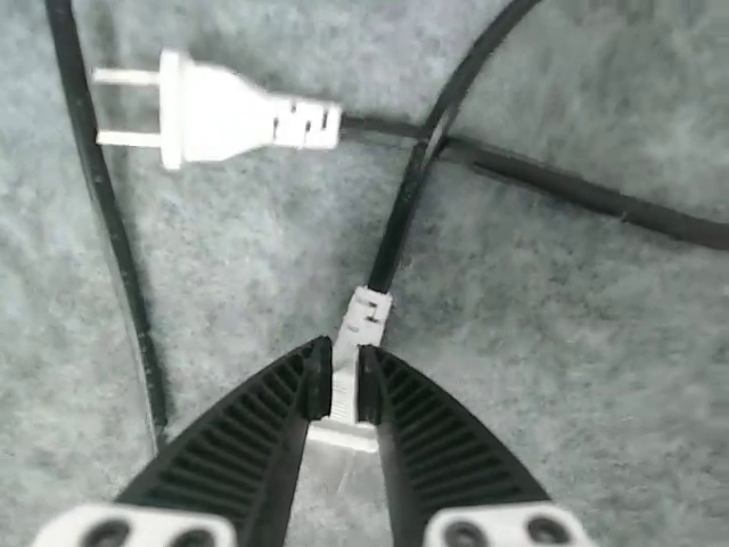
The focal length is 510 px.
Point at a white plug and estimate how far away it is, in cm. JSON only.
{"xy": [216, 116], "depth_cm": 11.2}
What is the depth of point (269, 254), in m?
0.128
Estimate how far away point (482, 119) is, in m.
0.119
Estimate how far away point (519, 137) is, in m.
0.119
